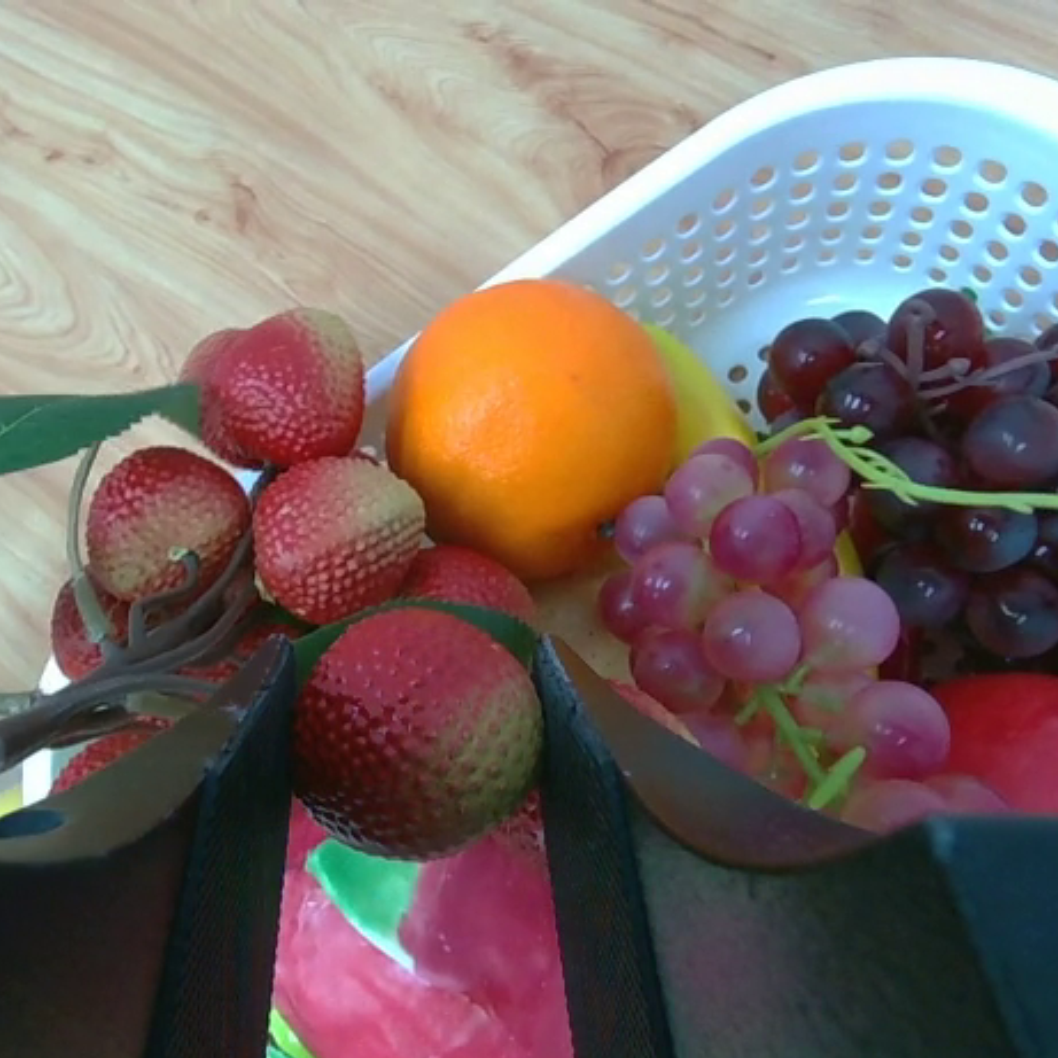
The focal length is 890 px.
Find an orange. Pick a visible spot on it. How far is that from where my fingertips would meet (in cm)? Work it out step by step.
Where the fingertips would meet: at (419, 668), depth ≈ 14.9 cm
Orange: at (531, 425), depth ≈ 19.9 cm
Forward = object depth − fingertip depth = 19.9 − 14.9 = 5.0 cm
Right of the fingertips ≈ 2.5 cm
Down from the fingertips ≈ -4.7 cm
Straight-line distance = √(forward² + right² + down²) = √(5.0² + 2.5² + (-4.7)²) = 7.3 cm
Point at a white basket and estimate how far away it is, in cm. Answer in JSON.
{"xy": [861, 184], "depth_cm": 25.3}
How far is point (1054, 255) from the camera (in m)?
0.233
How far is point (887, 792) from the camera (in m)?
0.158
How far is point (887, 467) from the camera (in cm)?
20.0
